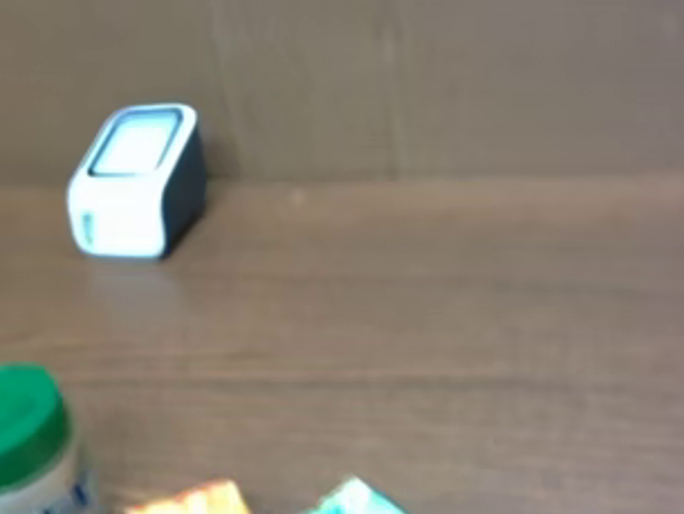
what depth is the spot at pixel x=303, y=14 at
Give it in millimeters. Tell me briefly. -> The camera is 609 millimeters from the spot at pixel x=303, y=14.
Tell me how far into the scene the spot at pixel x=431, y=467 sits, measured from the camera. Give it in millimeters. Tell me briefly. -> It's roughly 365 millimeters from the lens.
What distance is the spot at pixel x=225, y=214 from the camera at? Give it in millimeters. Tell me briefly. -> About 640 millimeters.
